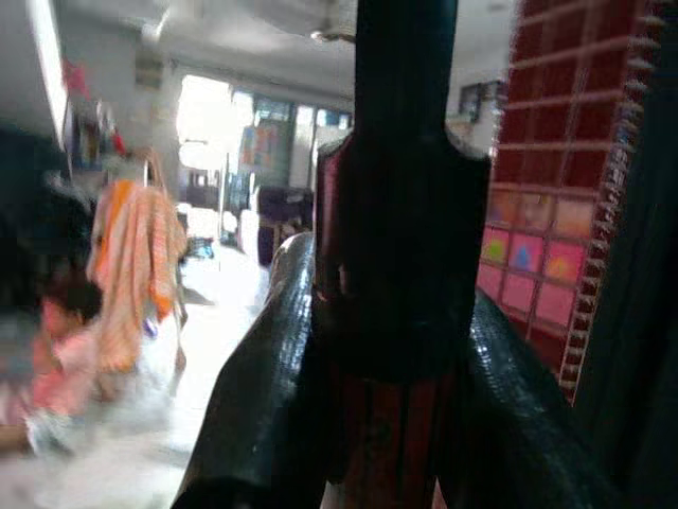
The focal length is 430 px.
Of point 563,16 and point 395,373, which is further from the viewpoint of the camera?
point 563,16

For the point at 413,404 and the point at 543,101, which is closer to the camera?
the point at 413,404

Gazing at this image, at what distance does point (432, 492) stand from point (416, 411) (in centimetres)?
1.6

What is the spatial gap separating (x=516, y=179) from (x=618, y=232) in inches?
5.18

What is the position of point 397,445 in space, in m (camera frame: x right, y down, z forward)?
(0.008, 0.029, 0.064)

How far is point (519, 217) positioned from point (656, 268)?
0.15m

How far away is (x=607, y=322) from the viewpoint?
1.493ft

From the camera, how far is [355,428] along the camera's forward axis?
6.4 centimetres

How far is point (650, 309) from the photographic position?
0.46m

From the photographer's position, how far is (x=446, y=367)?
60 mm

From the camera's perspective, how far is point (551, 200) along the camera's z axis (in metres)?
0.48

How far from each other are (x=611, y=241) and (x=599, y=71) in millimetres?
173

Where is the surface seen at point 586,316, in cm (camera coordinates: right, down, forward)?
(26.1, 6.7, 45.7)

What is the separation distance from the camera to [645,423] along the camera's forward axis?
51.9cm

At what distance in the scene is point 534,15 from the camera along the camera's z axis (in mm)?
498

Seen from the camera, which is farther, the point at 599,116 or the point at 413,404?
the point at 599,116

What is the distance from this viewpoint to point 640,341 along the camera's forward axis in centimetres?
47.2

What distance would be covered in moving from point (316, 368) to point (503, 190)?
53.5cm

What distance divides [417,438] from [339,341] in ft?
0.06

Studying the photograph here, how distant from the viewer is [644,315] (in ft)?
1.51

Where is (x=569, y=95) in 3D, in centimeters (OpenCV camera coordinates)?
(24.7, -17.1, 46.6)
